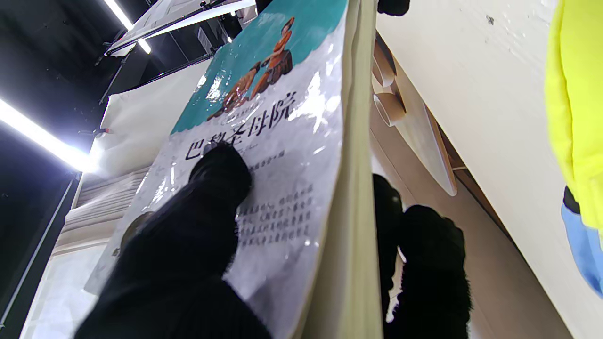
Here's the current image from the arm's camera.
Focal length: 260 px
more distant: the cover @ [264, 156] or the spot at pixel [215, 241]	cover @ [264, 156]
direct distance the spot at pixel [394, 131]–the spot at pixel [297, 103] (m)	0.623
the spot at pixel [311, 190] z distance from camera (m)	0.085
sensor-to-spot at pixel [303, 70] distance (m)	0.123
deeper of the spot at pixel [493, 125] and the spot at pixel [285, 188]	spot at pixel [493, 125]
